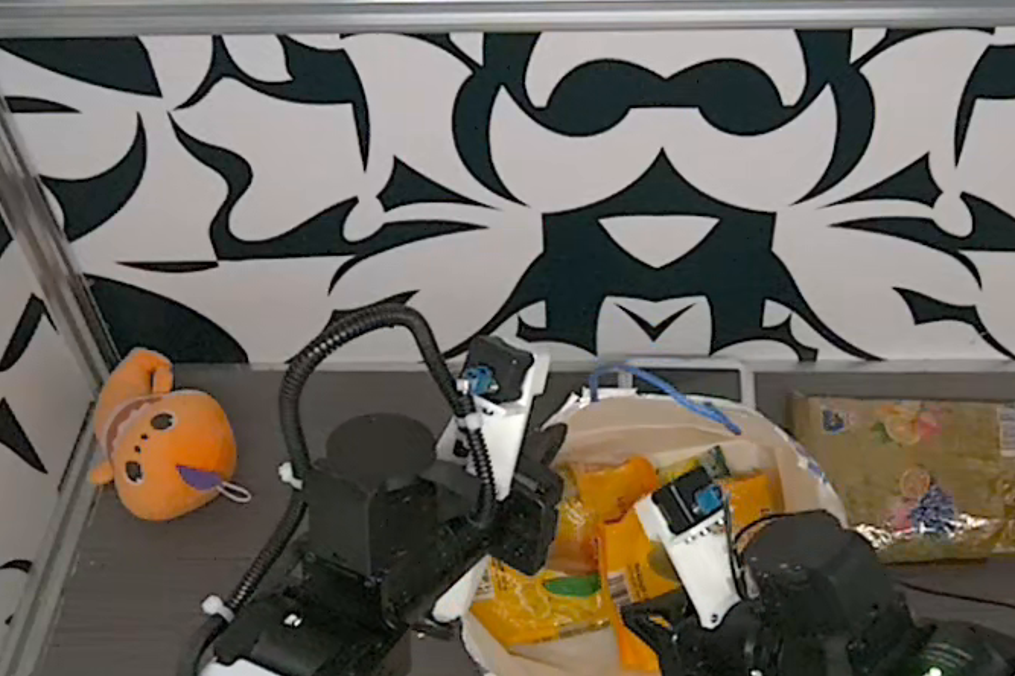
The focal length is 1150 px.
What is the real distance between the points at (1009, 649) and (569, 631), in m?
0.477
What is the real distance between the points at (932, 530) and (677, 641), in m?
0.425
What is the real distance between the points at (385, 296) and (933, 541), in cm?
60.9
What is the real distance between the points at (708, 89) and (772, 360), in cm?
31.8
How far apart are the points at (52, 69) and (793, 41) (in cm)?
64.9
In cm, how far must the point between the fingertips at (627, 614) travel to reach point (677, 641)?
11.3
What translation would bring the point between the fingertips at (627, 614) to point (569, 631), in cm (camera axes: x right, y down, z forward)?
-4.7, 3.7, 20.1
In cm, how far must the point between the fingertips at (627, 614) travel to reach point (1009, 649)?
28.5
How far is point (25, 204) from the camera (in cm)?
109.3
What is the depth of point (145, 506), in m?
1.061
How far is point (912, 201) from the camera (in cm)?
113.9
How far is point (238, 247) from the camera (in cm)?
117.0
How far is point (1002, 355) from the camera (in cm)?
127.6
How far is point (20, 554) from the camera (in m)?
1.133
